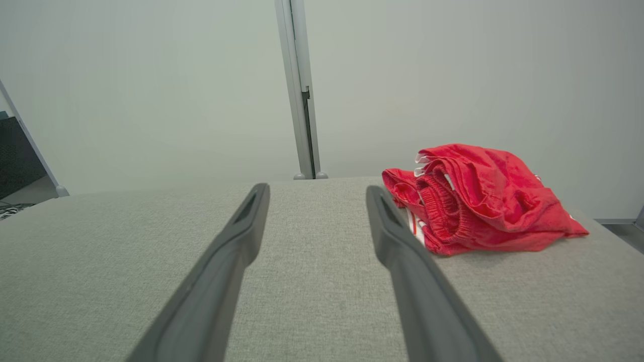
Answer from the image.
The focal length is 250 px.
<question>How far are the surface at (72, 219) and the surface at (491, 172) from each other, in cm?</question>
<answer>66.0</answer>
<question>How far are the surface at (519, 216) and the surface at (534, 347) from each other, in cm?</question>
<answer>12.7</answer>
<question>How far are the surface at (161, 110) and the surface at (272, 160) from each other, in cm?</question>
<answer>36.9</answer>
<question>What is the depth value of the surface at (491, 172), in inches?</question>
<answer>10.4</answer>
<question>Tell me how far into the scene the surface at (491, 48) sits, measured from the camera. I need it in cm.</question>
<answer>58.6</answer>
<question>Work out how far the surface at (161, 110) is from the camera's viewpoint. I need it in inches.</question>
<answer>29.5</answer>
